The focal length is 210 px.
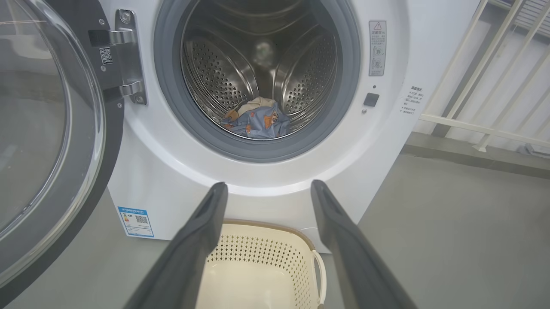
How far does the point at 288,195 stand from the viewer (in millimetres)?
443

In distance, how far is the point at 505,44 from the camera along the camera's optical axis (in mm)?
1024

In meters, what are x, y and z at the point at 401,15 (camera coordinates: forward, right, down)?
(0.272, 0.168, -0.181)

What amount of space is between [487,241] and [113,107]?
44.83 inches

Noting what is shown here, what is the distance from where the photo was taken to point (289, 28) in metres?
0.54

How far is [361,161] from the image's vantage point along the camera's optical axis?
0.40 meters

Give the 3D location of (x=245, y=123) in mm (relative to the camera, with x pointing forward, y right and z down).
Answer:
(502, -71, -64)

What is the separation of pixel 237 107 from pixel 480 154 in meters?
1.49

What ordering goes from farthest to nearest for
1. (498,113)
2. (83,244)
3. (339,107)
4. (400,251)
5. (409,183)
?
1. (498,113)
2. (409,183)
3. (400,251)
4. (83,244)
5. (339,107)

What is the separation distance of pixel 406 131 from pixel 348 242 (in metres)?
0.36

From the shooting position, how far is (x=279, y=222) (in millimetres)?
491

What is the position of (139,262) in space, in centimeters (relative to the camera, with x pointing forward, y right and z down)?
(48.7, -32.2, 26.4)

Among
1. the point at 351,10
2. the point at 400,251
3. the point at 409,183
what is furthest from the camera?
the point at 409,183

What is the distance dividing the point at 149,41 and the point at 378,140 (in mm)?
389

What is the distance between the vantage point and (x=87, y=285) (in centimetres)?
42.9

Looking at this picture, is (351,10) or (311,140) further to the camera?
(311,140)

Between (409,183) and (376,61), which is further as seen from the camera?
(409,183)

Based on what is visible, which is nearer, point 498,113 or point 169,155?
point 169,155

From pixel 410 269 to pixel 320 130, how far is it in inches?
20.49

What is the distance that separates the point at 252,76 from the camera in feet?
2.12

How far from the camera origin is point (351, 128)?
0.38 meters

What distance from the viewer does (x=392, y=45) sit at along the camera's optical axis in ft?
0.98

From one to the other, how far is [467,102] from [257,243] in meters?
1.46
